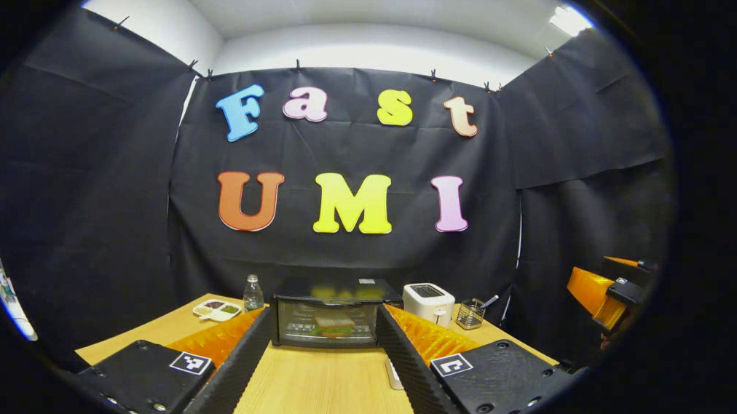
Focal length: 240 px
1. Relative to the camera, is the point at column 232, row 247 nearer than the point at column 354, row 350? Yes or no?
no
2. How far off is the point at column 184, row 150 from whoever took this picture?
~79.2 cm
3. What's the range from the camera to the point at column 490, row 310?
~91.1 cm
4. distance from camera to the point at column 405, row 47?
~120.9 cm
